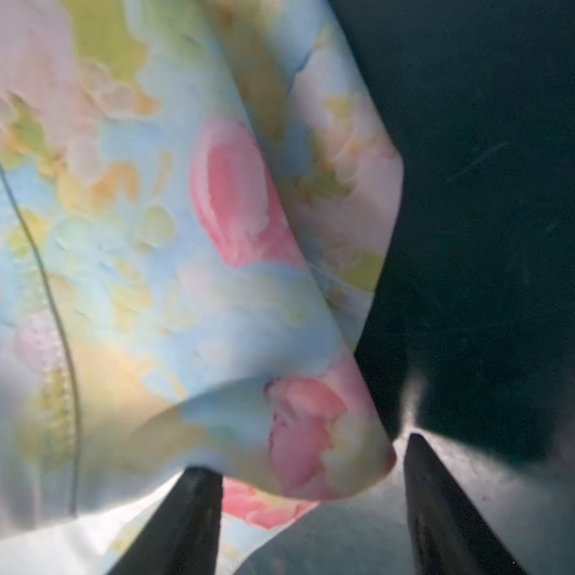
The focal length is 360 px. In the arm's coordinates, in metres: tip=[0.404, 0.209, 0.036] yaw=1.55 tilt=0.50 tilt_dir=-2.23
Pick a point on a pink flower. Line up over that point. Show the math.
Pink flower: at (236, 202)
Going straight down, the gripper lands at: (301, 459)
Error right in the picture ≈ -0.016 m
Error up in the picture ≈ 0.062 m
Picture right, in the arm's axes = (cos(yaw), sin(yaw)) = (cos(1.55), sin(1.55)) = (0.021, 1.000)
Picture up, in the arm's axes = (-sin(yaw), cos(yaw)) = (-1.000, 0.021)
Move = error right × picture right + error up × picture up = -0.016 × (0.021, 1.000) + 0.062 × (-1.000, 0.021) = (-0.062, -0.015) m
New position = tip + move = (0.404, 0.209) + (-0.062, -0.015) = (0.342, 0.194) m
Length of the move = √((-0.062)² + (-0.015)²) = 0.064 m
Lined up before moving (within 0.02 m)? 0.064 ≥ 0.02, so no
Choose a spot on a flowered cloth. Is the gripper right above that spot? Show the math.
Flowered cloth: at (48, 204)
Going straight down, the gripper lands at: (301, 459)
Error right in the picture ≈ -0.063 m
Error up in the picture ≈ 0.061 m
Picture right, in the arm's axes = (cos(yaw), sin(yaw)) = (cos(1.55), sin(1.55)) = (0.021, 1.000)
Picture up, in the arm's axes = (-sin(yaw), cos(yaw)) = (-1.000, 0.021)
Move = error right × picture right + error up × picture up = -0.063 × (0.021, 1.000) + 0.061 × (-1.000, 0.021) = (-0.062, -0.062) m
New position = tip + move = (0.404, 0.209) + (-0.062, -0.062) = (0.342, 0.147) m
Length of the move = √((-0.062)² + (-0.062)²) = 0.088 m
Lined up (within 0.02 m)? 0.088 ≥ 0.02, so no
